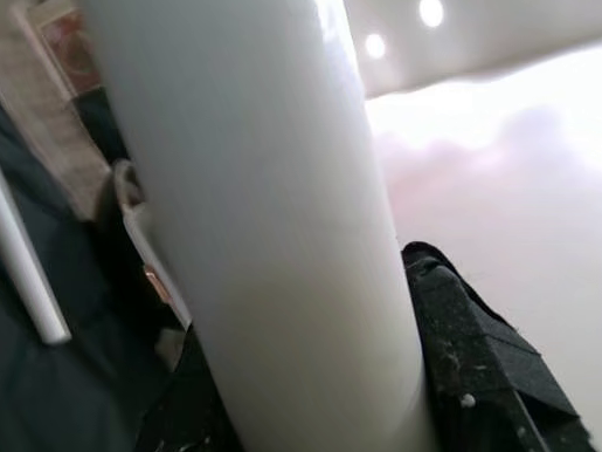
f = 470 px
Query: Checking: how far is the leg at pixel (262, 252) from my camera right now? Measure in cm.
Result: 5.5 cm
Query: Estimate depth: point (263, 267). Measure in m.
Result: 0.055 m
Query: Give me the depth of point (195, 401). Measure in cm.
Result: 6.2 cm
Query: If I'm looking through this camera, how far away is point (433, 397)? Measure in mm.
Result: 66 mm
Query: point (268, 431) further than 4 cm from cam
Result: Yes
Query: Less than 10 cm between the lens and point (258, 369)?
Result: Yes
